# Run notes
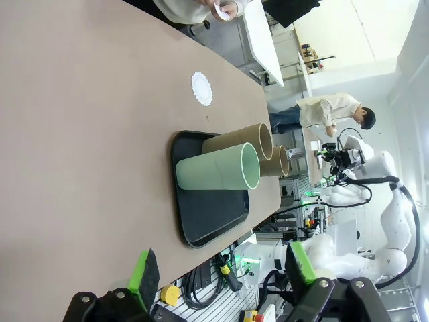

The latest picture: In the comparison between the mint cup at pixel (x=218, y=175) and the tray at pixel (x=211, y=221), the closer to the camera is the mint cup.
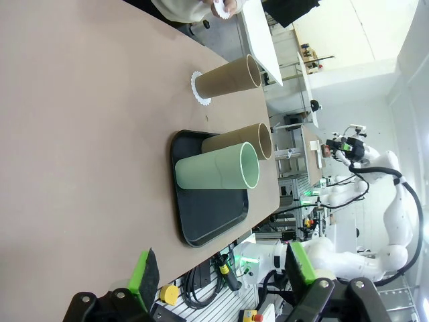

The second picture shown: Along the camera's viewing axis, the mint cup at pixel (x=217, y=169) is 0.435 meters out.
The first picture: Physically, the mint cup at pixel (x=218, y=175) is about 0.172 meters in length.
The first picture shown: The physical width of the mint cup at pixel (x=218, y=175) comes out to 0.073 meters.
